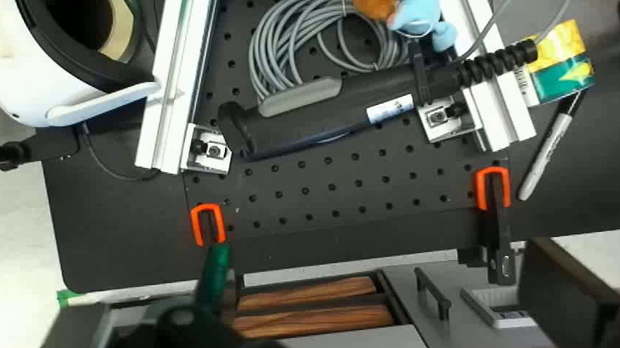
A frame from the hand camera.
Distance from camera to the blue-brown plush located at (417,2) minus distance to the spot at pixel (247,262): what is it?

-9.9 cm

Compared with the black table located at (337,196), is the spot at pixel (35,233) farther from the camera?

yes

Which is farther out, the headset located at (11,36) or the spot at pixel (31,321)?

the spot at pixel (31,321)

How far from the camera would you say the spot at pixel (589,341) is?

12.8 cm

